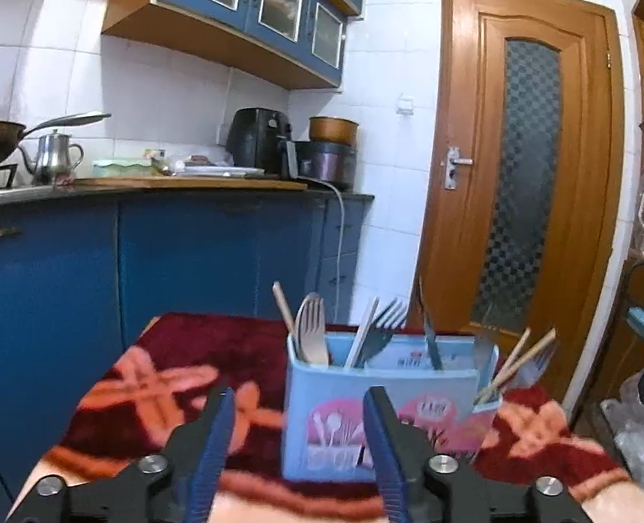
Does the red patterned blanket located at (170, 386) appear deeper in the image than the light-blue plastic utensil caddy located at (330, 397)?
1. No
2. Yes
2. Yes
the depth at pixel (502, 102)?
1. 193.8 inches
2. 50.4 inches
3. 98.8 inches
2. 50.4 inches
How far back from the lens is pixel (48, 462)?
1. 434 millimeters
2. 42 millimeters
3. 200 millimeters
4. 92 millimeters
3. 200 millimeters
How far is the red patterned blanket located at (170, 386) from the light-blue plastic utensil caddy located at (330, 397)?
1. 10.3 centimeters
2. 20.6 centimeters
2. 20.6 centimeters
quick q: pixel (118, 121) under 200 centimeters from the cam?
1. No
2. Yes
2. Yes
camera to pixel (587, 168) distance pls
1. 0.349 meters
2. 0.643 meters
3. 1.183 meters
3. 1.183 meters
